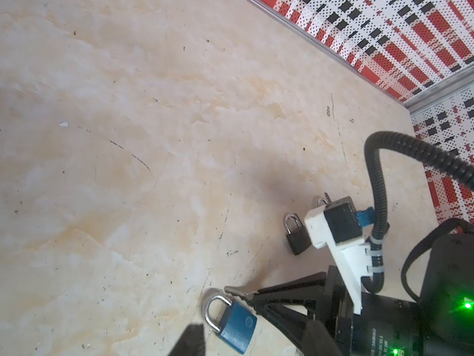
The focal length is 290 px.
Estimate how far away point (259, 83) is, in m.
0.460
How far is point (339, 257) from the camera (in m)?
0.260
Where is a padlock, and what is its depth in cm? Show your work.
Location: (235, 329)
Edge pixels: (205, 301), (251, 337)
Size in pixels = sqrt((251 - 205)^2 + (337 - 301)^2) = 58 px
Physical size ≈ 6.0 cm
Depth = focal length * physical size / size in pixels = 290 * 6.0 / 58 = 30.0 cm
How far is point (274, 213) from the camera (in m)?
0.394
